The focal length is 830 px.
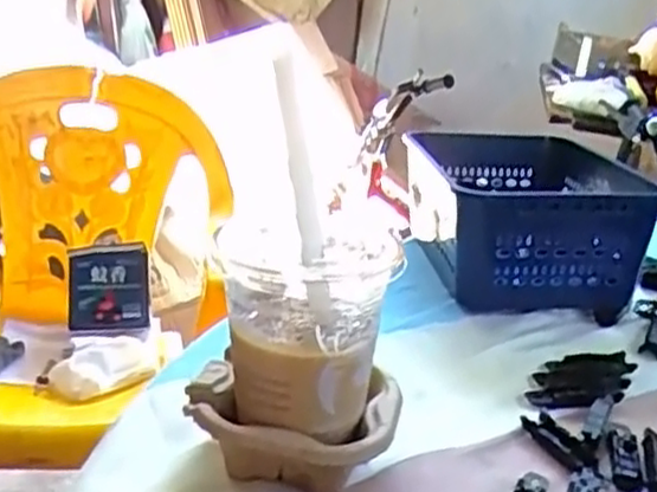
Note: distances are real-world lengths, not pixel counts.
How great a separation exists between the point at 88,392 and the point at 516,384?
36.03 inches

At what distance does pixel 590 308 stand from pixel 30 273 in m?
1.249

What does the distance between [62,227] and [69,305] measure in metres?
0.156

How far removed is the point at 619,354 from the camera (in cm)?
59.8

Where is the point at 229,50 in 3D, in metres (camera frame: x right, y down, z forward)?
(-0.324, -0.639, 2.722)

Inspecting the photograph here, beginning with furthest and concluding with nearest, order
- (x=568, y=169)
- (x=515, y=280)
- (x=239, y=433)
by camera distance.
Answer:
(x=568, y=169), (x=515, y=280), (x=239, y=433)

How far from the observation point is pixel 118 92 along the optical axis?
1640mm

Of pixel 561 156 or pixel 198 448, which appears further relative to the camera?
pixel 561 156

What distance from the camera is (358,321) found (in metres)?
0.404

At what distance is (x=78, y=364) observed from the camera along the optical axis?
1.422 metres

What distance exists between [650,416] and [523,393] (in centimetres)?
8.1

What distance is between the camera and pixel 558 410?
52.1 cm

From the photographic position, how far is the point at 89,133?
1.645 metres

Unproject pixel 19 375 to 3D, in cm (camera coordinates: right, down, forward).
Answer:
(-51.3, 21.5, 138.9)

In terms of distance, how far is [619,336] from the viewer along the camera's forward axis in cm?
64.2

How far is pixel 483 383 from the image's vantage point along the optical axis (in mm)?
548

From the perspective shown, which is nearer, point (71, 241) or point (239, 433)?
point (239, 433)

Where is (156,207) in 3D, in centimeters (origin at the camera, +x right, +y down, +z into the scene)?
(-34.7, -7.8, 169.0)

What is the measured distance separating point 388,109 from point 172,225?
706mm

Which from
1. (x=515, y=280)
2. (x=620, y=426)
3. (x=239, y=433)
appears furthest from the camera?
(x=515, y=280)

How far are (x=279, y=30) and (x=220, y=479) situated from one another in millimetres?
2342

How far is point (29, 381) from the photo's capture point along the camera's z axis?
138.0cm

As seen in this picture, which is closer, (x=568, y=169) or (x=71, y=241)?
(x=568, y=169)
